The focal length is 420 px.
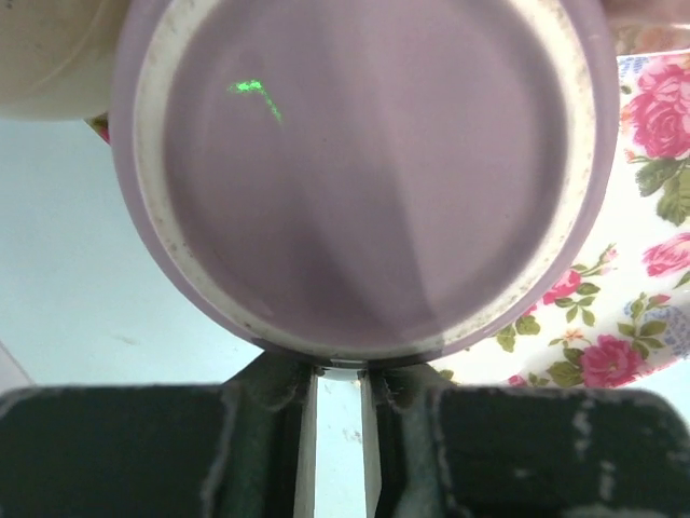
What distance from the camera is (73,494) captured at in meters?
0.030

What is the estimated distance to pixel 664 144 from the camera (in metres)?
0.141

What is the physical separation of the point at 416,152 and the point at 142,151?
0.170ft

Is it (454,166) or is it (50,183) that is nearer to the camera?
(454,166)

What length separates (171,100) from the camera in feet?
0.253

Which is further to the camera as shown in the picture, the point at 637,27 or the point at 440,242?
the point at 637,27

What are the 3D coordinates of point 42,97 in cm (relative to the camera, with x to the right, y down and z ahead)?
(-6.2, -3.3, 8.4)

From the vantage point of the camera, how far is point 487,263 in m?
0.086

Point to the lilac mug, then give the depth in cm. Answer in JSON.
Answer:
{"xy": [367, 173], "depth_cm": 8.1}

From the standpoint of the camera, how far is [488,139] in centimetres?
7.9

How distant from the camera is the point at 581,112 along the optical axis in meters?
0.076

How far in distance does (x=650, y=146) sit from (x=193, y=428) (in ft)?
0.548

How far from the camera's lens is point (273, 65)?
7.6cm

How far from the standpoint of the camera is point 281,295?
0.295 ft

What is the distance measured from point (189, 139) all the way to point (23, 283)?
0.589 feet

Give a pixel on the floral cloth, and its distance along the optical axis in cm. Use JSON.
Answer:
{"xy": [647, 270], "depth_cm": 16.3}

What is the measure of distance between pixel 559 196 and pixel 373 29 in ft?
0.153

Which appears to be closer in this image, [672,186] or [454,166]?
[454,166]

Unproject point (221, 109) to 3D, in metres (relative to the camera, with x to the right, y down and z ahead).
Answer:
(-0.024, -0.029, 0.079)
